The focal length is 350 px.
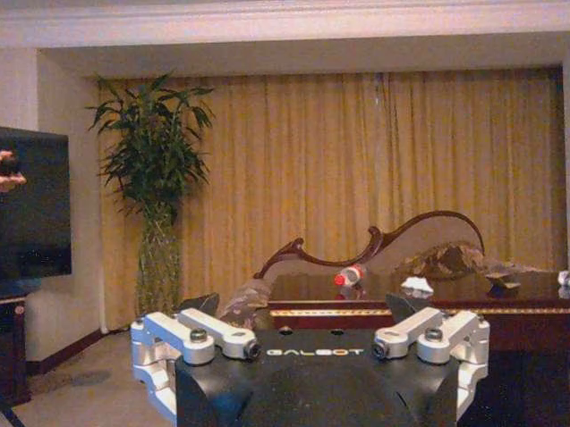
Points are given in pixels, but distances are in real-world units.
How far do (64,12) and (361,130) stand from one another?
2.432 metres

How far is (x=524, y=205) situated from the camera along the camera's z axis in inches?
122.68

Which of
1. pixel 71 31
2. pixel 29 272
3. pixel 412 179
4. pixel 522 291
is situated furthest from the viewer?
pixel 412 179

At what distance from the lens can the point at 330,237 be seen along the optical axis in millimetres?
3167

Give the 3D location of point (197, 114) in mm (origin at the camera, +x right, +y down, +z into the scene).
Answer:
(-692, -782, 2783)

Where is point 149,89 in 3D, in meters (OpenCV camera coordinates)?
(-0.942, -0.865, 2.452)

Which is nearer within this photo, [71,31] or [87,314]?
[71,31]

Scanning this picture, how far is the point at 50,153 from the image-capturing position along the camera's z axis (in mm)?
2301

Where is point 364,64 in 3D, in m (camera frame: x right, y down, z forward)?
(0.659, -1.232, 2.904)

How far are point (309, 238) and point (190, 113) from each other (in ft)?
5.114

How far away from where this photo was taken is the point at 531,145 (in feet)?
10.256

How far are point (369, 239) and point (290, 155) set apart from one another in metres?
1.035

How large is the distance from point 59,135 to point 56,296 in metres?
1.205

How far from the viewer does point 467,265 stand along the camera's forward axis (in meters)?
2.288

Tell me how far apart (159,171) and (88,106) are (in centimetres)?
116.2

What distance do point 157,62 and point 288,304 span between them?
245.0 centimetres

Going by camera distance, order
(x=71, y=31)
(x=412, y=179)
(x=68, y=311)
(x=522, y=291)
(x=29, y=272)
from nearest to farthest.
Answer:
(x=522, y=291)
(x=29, y=272)
(x=71, y=31)
(x=68, y=311)
(x=412, y=179)

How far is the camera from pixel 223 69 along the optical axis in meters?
2.940

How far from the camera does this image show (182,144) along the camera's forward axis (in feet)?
8.511

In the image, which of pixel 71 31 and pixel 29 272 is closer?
pixel 29 272

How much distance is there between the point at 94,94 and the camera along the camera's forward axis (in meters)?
3.146

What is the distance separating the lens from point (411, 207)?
314.8 centimetres

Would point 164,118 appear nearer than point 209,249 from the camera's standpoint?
Yes
